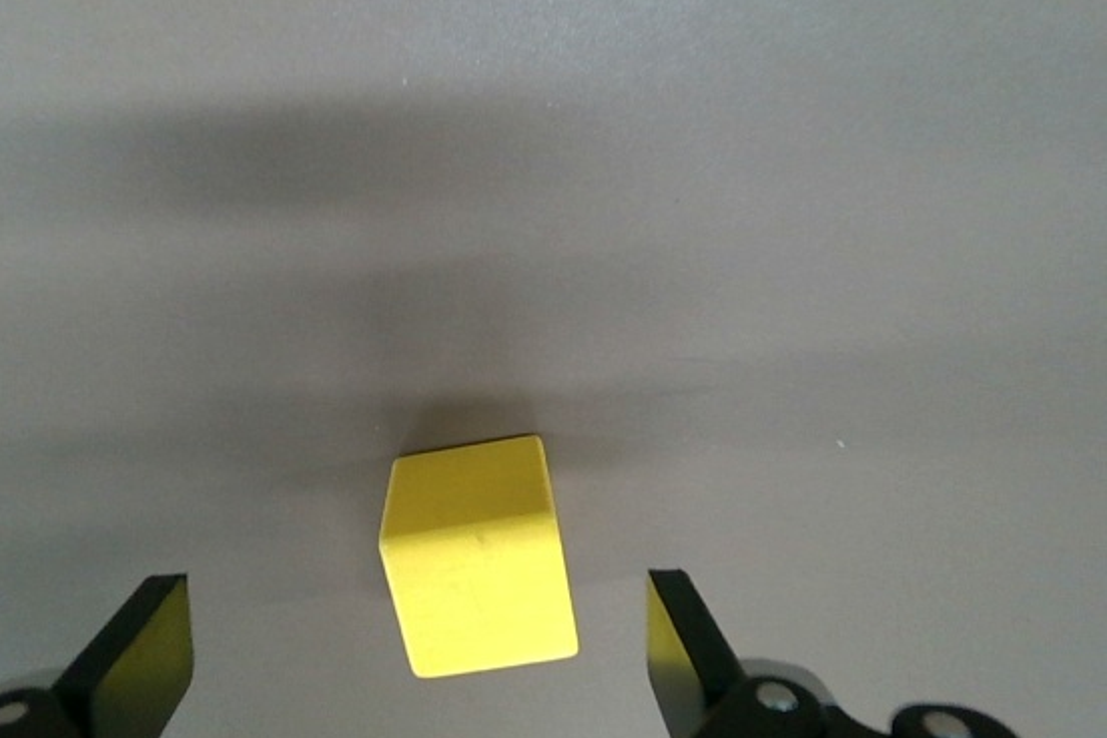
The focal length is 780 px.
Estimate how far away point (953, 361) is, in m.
0.246
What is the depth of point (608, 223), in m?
0.234
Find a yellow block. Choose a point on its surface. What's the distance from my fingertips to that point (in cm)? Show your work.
Where the fingertips would meet: at (419, 586), depth ~ 16.4 cm
Yellow block: at (472, 550), depth ~ 21.1 cm
Forward = object depth - fingertip depth = 21.1 - 16.4 = 4.7 cm
Right of the fingertips ~ 1.1 cm
Down from the fingertips ~ 0.7 cm
Straight-line distance = sqrt(forward**2 + right**2 + down**2) = sqrt(4.7**2 + 1.1**2 + 0.7**2) = 4.9 cm
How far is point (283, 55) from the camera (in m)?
0.220
